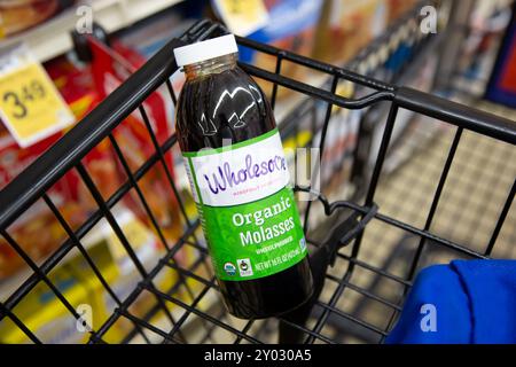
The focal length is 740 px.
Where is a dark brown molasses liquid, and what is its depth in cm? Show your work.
Pixel: (212, 127)
Endpoints: (208, 61), (274, 313)
Apparent span = sqrt((274 - 208)**2 + (313 - 61)**2) = 260 px
Physical span ~ 16.8 cm
Distance from the camera = focal length * physical span / apparent span = 740 * 16.8 / 260 = 47.8 cm
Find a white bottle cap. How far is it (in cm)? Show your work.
Pixel: (205, 49)
Endpoints: (176, 57), (235, 43)
Apparent span = sqrt((235 - 176)**2 + (57 - 43)**2) = 61 px
Physical span ~ 3.8 cm
Distance from the camera = focal length * physical span / apparent span = 740 * 3.8 / 61 = 46.1 cm
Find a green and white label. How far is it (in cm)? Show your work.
Pixel: (247, 208)
Endpoints: (231, 146), (265, 275)
Apparent span = sqrt((265 - 231)**2 + (275 - 146)**2) = 133 px
Physical span ~ 8.7 cm
Distance from the camera = focal length * physical span / apparent span = 740 * 8.7 / 133 = 48.4 cm
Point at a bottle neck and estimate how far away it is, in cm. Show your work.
Pixel: (210, 67)
Endpoints: (186, 73), (235, 59)
Apparent span = sqrt((235 - 186)**2 + (73 - 59)**2) = 51 px
Physical span ~ 3.4 cm
Distance from the camera = focal length * physical span / apparent span = 740 * 3.4 / 51 = 49.3 cm
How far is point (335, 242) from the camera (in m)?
0.567
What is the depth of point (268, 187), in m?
0.475
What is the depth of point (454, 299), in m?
0.453
